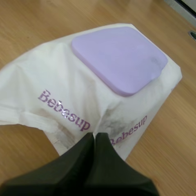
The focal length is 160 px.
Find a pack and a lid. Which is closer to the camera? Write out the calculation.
Pack: at (63, 85), depth ≈ 12.6 cm
Lid: at (117, 57), depth ≈ 15.2 cm
Depths: 12.6 < 15.2
Closer to the camera: pack
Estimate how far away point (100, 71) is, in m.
0.132
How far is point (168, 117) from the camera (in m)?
0.253
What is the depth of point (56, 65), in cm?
12.9
